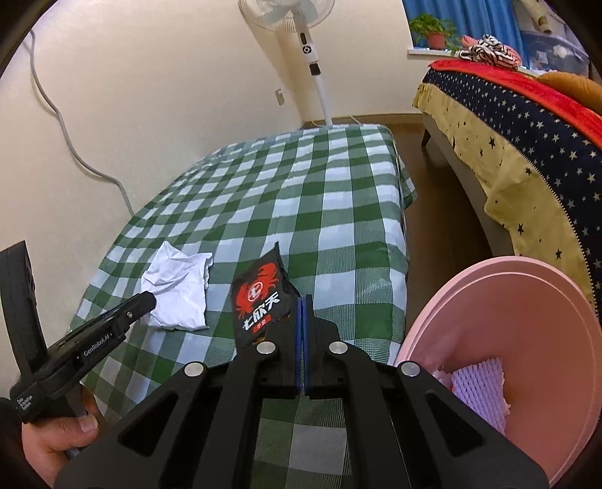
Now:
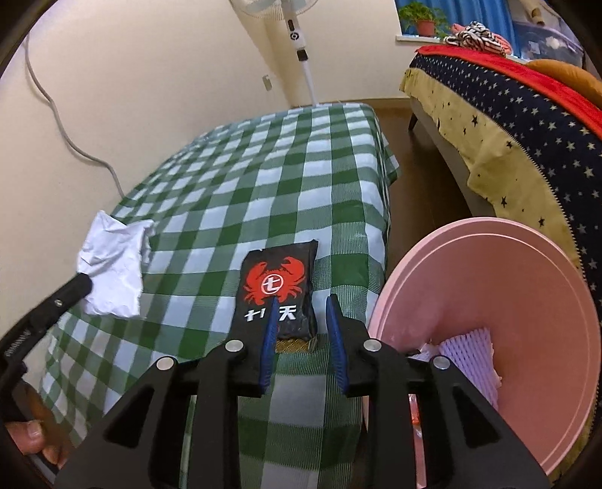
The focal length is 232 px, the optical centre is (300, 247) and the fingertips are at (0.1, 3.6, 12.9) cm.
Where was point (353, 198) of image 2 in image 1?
[377, 239]
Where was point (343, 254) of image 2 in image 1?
[368, 303]
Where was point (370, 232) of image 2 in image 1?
[394, 278]
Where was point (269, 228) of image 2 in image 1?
[288, 268]
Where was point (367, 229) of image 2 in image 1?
[391, 275]
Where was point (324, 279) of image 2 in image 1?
[347, 329]
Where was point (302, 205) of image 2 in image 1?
[323, 244]
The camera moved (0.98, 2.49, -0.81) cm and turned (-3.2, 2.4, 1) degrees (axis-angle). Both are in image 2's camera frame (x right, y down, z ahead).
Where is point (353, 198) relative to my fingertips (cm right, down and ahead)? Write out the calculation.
Match in image 1: (377, 239)
Lens distortion: small
Without the rotation = (377, 239) rotated by (3.2, -2.4, -1) degrees = (366, 225)
Disparity in y = 225 - 198 = 27 px
Pixels from centre = 225 - 247 = -22 px
Depth = (focal length * move down - pixels from centre * move ahead) / disparity = (232 * 2.49 - (-22) * (-0.81)) / 27 = (577.68 - 17.82) / 27 = 559.86 / 27 = 20.7 cm
Right of the camera: about 4.9 cm
Down from the camera: about -4.5 cm
From the fingertips = (right, down, depth) - fingertips = (4.9, -4.5, 20.7) - (0.1, 3.6, 12.9) = (4.8, -8.1, 7.8) cm
If I closed now, would that point be between the fingertips? no
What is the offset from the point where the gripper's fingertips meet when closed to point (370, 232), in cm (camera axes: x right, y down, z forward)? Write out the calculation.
Match in image 1: (394, 278)
Lens distortion: too large to triangulate
Estimated depth: about 17.5 cm
Right of the camera = (x - centre x) * depth / focal length = (370 - 300) * 17.5 / 232 = 5.3 cm
Down from the camera = (y - centre y) * depth / focal length = (232 - 247) * 17.5 / 232 = -1.1 cm
From the fingertips = (right, down, depth) - fingertips = (5.3, -1.1, 17.5) - (0.1, 3.6, 12.9) = (5.2, -4.7, 4.6) cm
If I closed now, would that point be between the fingertips? no
